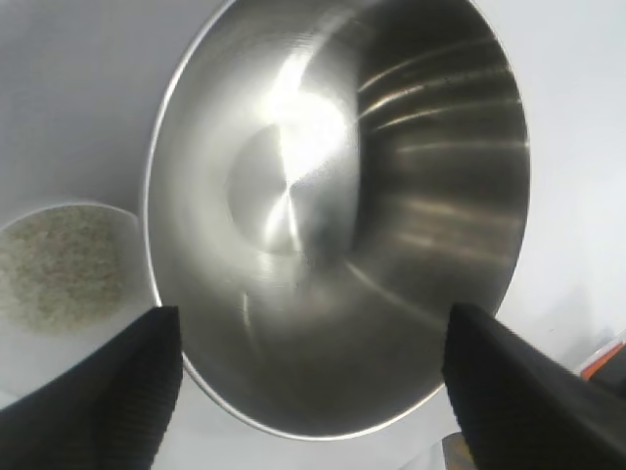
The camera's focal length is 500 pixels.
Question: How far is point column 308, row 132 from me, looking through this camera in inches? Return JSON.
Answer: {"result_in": 11.2}

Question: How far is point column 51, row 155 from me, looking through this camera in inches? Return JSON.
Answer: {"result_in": 9.1}

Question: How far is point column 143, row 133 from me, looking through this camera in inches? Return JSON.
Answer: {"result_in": 10.0}

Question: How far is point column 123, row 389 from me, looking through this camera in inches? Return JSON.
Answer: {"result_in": 3.5}

